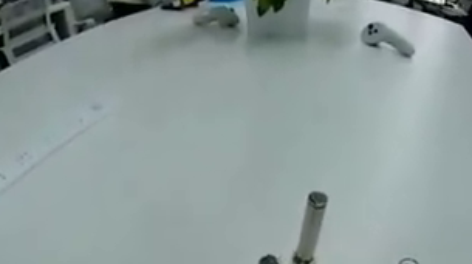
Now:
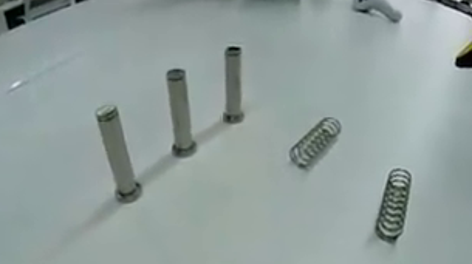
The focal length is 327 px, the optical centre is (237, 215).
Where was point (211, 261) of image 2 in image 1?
out of view
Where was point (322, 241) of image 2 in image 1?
out of view
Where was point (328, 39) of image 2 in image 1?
[359, 99]
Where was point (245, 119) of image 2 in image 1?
[318, 258]
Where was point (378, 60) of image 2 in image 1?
[416, 129]
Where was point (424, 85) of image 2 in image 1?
[466, 160]
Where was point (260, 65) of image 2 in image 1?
[306, 156]
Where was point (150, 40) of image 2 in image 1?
[164, 110]
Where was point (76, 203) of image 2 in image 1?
out of view
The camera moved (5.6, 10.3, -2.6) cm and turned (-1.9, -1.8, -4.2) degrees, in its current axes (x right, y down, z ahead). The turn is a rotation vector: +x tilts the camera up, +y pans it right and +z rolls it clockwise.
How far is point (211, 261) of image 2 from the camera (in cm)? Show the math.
In image 1: out of view, so can't triangulate
Estimated depth ≈ 15.9 cm
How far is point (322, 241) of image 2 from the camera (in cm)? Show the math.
In image 1: out of view, so can't triangulate
Estimated depth ≈ 16.8 cm
